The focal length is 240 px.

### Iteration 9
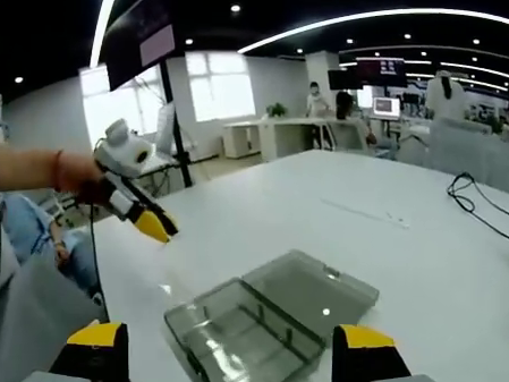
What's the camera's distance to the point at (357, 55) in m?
5.043 m


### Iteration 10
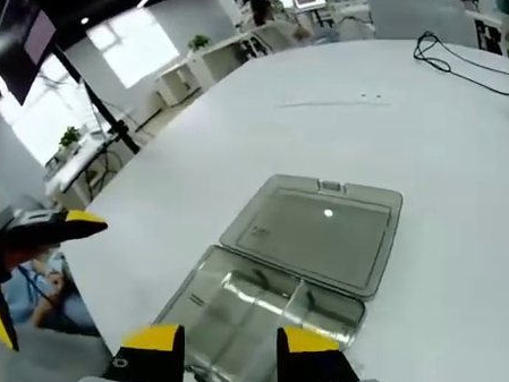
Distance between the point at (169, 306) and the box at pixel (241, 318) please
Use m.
0.073 m


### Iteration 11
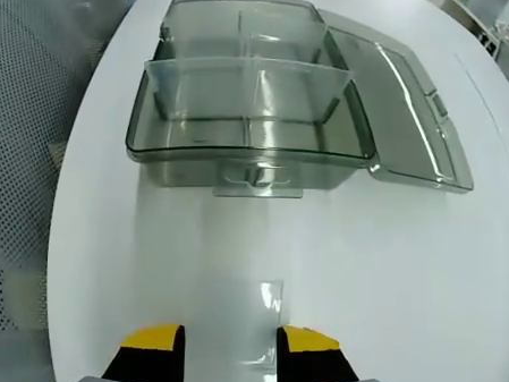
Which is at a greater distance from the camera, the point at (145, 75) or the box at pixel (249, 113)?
the box at pixel (249, 113)

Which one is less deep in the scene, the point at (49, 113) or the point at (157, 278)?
the point at (157, 278)


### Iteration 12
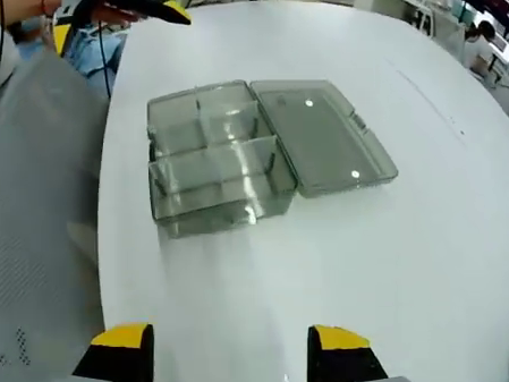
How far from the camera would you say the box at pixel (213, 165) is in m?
0.215 m

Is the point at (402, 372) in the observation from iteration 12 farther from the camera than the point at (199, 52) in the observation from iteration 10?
no

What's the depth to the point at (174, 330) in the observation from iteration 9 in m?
0.241 m


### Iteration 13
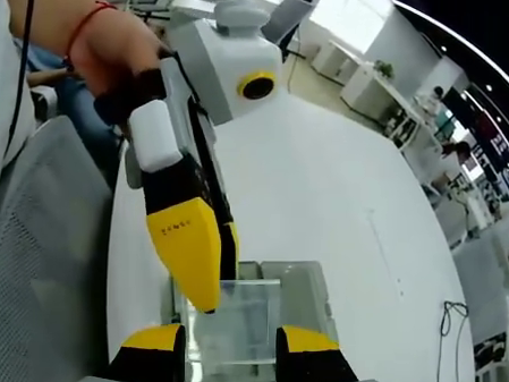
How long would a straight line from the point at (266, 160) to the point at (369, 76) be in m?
3.725 m

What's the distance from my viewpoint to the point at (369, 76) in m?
3.226 m

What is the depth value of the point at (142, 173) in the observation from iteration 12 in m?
0.246 m

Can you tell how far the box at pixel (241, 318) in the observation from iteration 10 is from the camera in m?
0.212 m


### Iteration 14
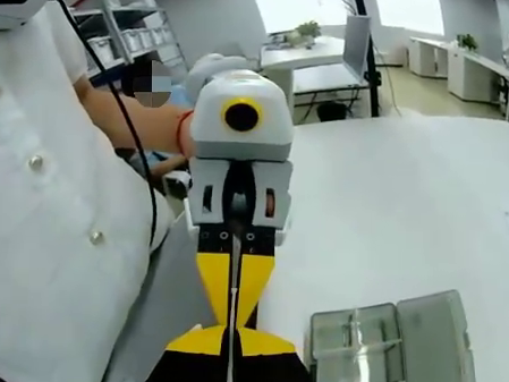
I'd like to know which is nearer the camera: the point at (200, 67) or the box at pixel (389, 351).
the point at (200, 67)

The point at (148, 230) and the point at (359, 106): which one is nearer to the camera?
the point at (148, 230)

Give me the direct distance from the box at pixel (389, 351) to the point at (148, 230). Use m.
0.345 m

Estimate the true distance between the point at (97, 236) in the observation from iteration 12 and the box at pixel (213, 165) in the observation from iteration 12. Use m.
0.162 m

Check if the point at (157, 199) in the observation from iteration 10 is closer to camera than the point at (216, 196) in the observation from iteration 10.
no

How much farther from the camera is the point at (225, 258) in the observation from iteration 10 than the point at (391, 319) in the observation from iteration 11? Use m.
0.116 m

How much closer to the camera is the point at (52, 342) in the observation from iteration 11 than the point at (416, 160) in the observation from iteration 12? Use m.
0.181 m

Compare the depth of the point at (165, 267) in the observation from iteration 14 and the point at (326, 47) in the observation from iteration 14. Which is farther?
the point at (326, 47) in the observation from iteration 14

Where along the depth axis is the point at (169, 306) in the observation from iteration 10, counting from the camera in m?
0.201 m

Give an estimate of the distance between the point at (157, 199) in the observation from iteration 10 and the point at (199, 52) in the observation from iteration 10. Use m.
3.830 m

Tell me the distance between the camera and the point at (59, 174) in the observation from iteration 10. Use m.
1.876 m

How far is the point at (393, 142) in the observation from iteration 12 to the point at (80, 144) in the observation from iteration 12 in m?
0.425 m

